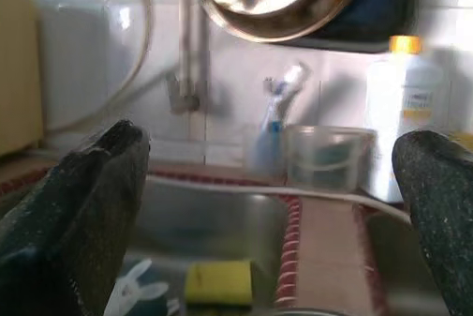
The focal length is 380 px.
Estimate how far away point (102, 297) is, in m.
0.072
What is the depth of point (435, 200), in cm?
8.0
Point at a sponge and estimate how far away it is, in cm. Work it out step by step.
Pixel: (214, 282)
Edges: (185, 283), (251, 283)
Size in the image = 251 - 185 = 66 px
True size: about 9.3 cm
Depth = focal length * true size / size in the image = 380 * 9.3 / 66 = 53.5 cm
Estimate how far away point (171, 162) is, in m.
0.650
